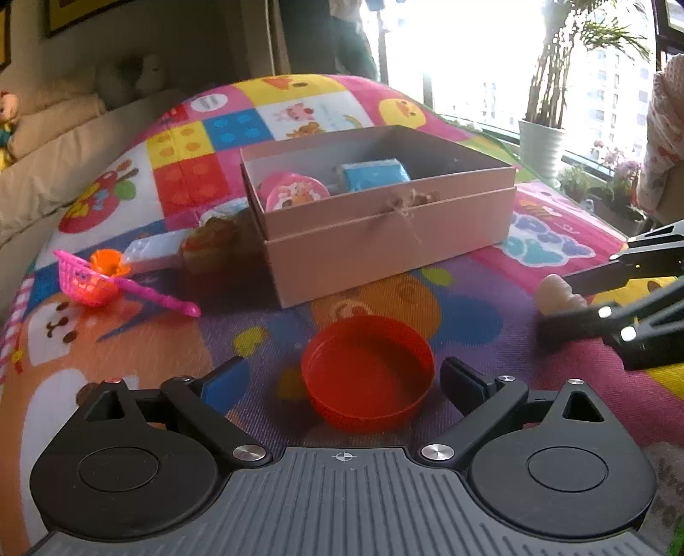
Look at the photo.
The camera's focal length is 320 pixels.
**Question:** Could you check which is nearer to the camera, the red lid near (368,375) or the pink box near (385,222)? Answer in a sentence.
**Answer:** Of the red lid near (368,375) and the pink box near (385,222), nearest the camera position is the red lid.

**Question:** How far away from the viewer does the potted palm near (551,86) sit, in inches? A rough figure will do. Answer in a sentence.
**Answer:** The distance between the lens and the potted palm near (551,86) is 48 in.

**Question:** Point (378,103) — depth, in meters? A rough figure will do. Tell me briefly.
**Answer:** Measured from the camera, point (378,103) is 0.58 m away.

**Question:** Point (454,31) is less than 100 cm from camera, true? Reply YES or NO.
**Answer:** NO

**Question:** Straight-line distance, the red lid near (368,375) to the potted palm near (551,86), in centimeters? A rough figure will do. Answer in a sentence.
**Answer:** As the crow flies, the red lid near (368,375) to the potted palm near (551,86) is 191 cm.

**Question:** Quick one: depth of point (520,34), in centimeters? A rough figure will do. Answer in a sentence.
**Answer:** In this image, the depth of point (520,34) is roughly 144 cm.

